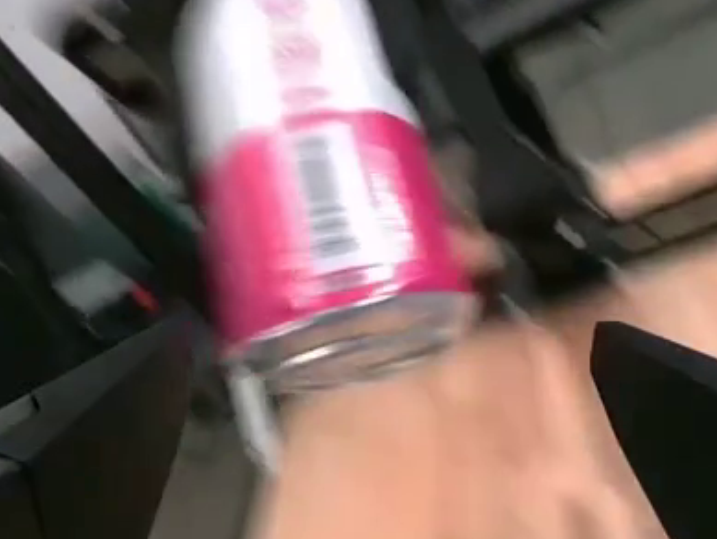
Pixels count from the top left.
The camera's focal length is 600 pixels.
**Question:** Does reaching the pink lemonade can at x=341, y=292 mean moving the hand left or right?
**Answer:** left

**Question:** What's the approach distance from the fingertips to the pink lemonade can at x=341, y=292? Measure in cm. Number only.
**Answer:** 2

